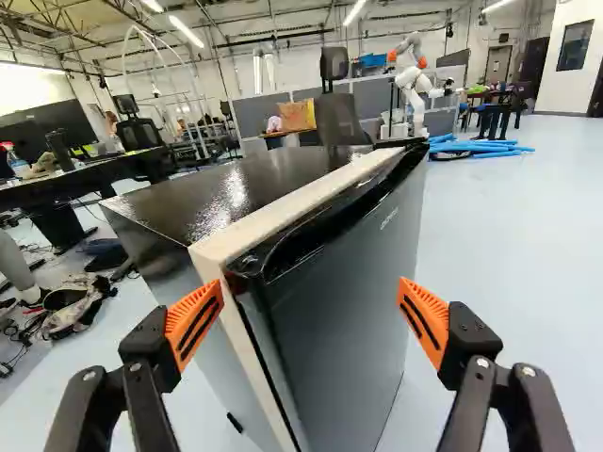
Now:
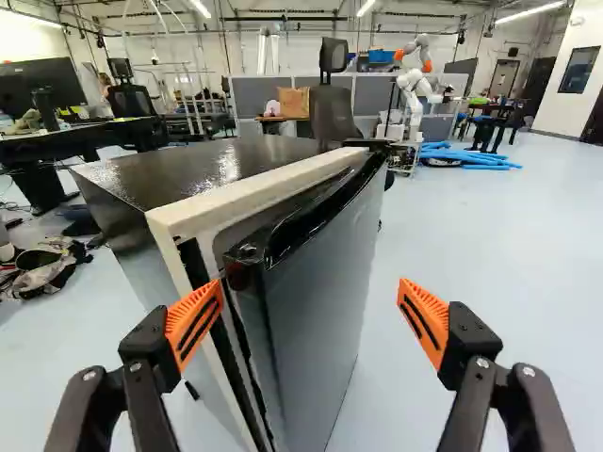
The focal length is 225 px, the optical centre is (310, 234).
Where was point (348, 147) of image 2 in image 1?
[381, 149]
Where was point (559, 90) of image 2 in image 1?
[557, 69]
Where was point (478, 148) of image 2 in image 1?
[485, 136]
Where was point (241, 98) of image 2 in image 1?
[243, 118]
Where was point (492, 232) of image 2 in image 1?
[519, 219]
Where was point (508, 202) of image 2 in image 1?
[528, 187]
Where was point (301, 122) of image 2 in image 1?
[303, 134]
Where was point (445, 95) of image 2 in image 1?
[446, 88]
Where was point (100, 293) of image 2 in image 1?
[128, 326]
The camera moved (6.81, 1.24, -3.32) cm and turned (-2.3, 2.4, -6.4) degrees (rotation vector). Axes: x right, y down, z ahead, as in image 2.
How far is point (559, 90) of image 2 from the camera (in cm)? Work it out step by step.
In image 1: (557, 69)
Lens distortion: too large to triangulate
Depth by eye ≈ 520.7 cm
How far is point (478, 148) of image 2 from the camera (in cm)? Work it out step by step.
In image 1: (485, 136)
Lens distortion: small
Corrected for the turn = (485, 136) rotated by (2.3, -2.4, 6.4) degrees = (483, 148)
Disparity in x = 483 - 478 = 5 px, too small to triangulate
Depth by eye ≈ 374.4 cm
